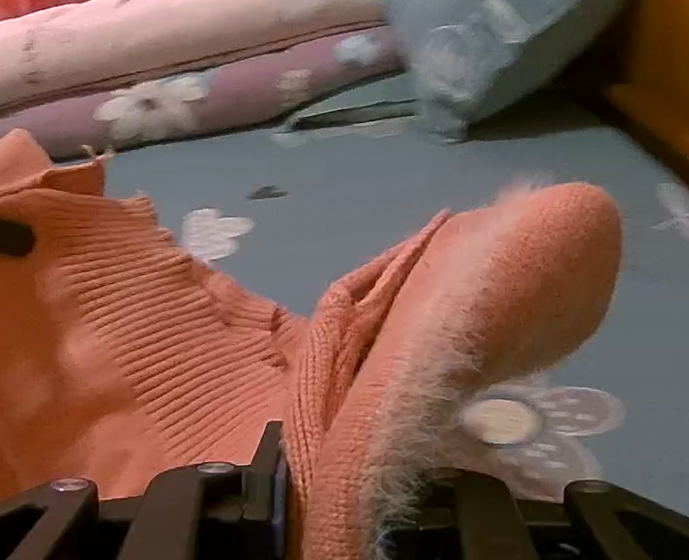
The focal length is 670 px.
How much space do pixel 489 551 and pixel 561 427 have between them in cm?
37.5

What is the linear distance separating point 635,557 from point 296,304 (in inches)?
19.78

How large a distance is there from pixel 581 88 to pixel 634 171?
0.706 ft

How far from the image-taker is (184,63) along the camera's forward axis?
93.1cm

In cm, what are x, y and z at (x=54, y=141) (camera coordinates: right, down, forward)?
(-42.9, -20.6, 92.0)

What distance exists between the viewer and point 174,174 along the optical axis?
0.833 metres

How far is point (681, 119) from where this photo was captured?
67.1 centimetres

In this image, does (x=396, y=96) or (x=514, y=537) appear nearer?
(x=514, y=537)

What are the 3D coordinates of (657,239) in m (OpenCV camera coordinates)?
(0.300, -0.039, 0.595)

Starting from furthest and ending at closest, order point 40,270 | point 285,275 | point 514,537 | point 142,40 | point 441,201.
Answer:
point 142,40, point 441,201, point 285,275, point 40,270, point 514,537

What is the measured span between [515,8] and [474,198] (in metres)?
0.254

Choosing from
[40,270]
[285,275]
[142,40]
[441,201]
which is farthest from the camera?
[142,40]

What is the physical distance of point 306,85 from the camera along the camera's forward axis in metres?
0.927

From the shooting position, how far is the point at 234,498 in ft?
0.310

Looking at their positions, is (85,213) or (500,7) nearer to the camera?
(85,213)

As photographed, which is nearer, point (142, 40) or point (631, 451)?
point (631, 451)

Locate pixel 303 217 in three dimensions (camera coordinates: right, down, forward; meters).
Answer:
(-0.042, -0.064, 0.694)

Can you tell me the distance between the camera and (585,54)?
0.866m

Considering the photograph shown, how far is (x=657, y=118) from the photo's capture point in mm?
708

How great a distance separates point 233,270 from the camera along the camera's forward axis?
620 millimetres

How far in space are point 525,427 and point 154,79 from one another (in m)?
0.756

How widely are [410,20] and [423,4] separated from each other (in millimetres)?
30

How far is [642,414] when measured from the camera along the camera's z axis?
1.369 feet
